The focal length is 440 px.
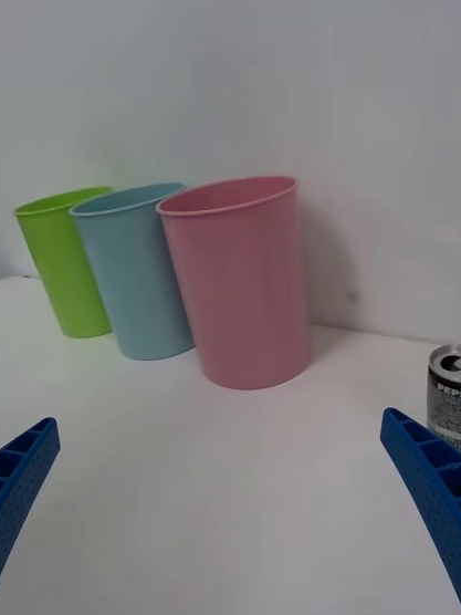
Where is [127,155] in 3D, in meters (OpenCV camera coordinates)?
(-0.169, -0.250, 0.706)

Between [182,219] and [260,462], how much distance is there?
0.250 m

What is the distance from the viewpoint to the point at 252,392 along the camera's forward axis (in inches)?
20.38

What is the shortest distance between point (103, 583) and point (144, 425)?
182 mm

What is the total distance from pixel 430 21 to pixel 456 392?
0.344 metres

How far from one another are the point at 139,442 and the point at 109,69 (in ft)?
1.799

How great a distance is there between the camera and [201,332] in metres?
0.516

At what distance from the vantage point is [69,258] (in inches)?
25.97

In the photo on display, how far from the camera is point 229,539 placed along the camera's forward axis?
13.61 inches

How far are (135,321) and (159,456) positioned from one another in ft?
0.692

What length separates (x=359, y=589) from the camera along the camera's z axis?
0.297m

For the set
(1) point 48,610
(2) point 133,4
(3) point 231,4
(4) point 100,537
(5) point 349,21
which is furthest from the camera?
(2) point 133,4

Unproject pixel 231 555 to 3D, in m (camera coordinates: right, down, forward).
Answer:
(0.001, 0.190, 0.333)

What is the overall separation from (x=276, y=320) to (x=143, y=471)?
211mm

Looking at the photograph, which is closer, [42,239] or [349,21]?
[349,21]

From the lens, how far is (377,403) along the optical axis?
0.464 meters

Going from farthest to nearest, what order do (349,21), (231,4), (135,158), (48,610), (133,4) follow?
(135,158)
(133,4)
(231,4)
(349,21)
(48,610)

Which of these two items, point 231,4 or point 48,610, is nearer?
point 48,610

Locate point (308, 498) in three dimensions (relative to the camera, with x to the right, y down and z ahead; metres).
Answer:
(0.066, 0.161, 0.370)

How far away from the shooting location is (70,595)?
323 millimetres

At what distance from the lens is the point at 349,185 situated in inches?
20.59

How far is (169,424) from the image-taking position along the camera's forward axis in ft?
1.602

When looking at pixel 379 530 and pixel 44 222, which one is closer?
pixel 379 530
